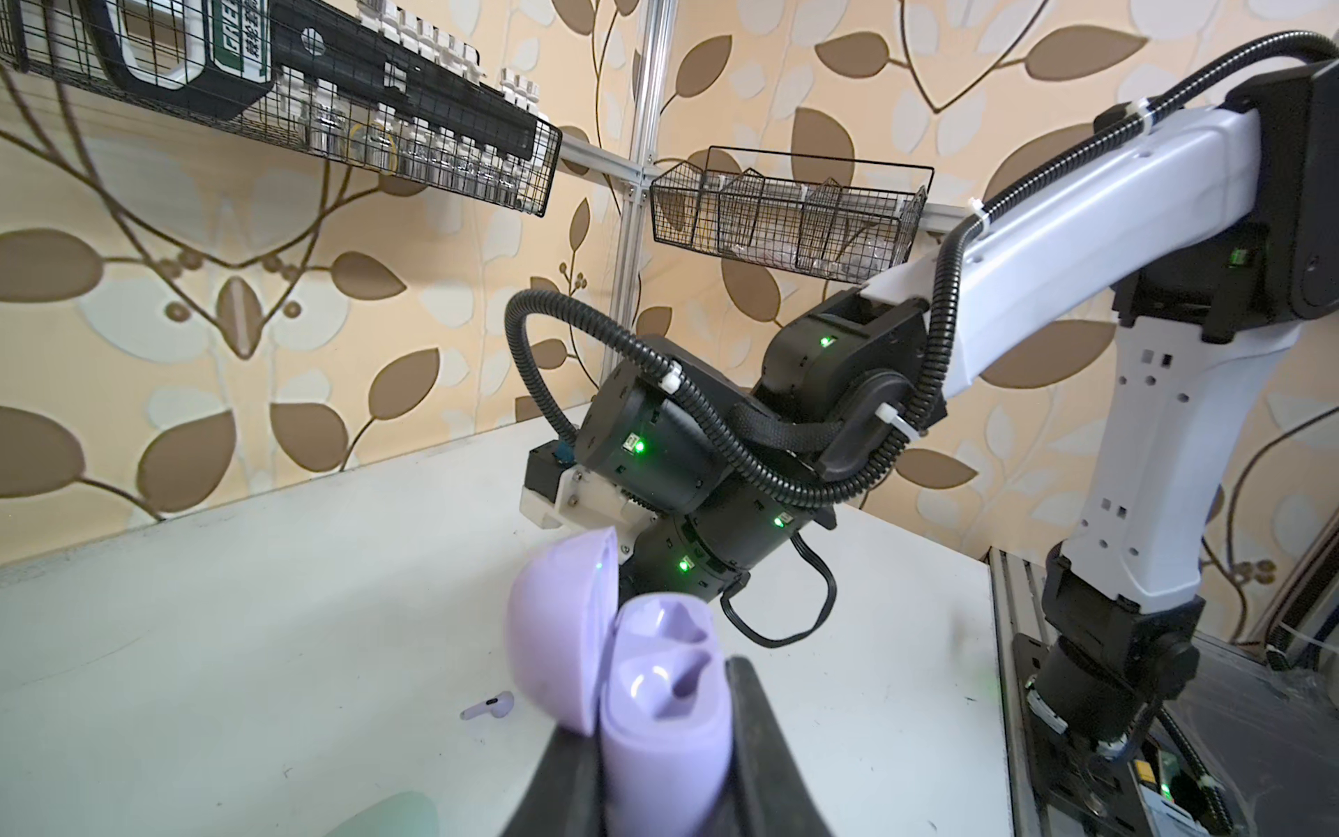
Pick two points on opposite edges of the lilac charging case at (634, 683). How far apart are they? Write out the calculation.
Real span ~ 2.8 cm
Edges: (564, 727), (714, 633)
Apparent span = sqrt((714 - 564)**2 + (727 - 633)**2) = 177 px
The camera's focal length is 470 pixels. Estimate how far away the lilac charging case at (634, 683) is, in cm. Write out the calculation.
Distance = focal length * real span / apparent span = 470 * 2.8 / 177 = 7.4 cm
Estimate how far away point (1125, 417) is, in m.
0.319
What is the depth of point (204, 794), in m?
0.260
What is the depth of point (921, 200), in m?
0.631
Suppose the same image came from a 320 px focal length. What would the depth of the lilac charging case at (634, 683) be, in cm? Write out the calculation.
Distance = focal length * real span / apparent span = 320 * 2.8 / 177 = 5.1 cm
